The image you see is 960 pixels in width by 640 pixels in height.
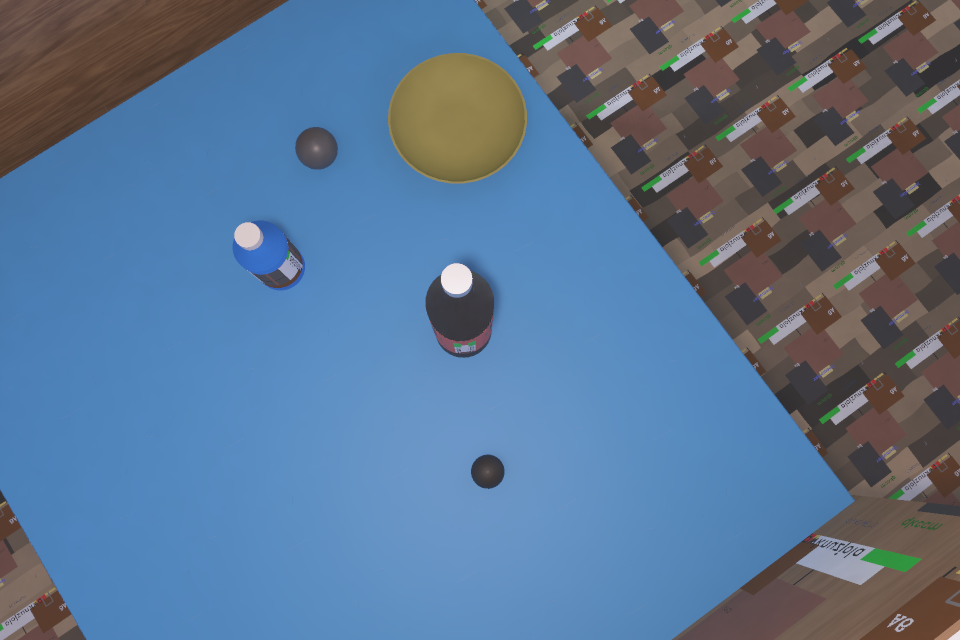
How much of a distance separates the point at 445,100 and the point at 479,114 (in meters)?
0.05

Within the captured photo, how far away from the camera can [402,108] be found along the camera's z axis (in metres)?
1.06

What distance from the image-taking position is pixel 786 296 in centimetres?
179.5

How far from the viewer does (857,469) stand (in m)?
1.73

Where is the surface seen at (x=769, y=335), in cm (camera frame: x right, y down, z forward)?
(66.6, 3.6, 177.9)

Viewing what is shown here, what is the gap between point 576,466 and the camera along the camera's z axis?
100.3cm

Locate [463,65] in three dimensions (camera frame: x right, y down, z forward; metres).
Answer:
(-0.023, -0.352, 1.071)

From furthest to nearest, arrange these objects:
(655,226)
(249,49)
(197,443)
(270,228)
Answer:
1. (655,226)
2. (249,49)
3. (197,443)
4. (270,228)

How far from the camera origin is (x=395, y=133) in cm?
104.8

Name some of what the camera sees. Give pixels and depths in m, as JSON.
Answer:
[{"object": "bottle", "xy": [460, 311], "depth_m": 0.805}, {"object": "bowl", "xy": [457, 118], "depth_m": 1.083}]

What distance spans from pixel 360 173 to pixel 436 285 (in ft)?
1.04

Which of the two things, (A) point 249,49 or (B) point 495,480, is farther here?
(A) point 249,49

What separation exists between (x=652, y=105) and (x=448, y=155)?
972mm

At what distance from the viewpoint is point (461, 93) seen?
3.569 ft

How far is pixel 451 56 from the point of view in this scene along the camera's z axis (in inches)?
41.72

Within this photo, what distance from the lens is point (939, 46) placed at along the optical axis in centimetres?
190.3

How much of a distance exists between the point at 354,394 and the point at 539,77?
1154 millimetres

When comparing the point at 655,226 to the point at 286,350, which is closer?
the point at 286,350
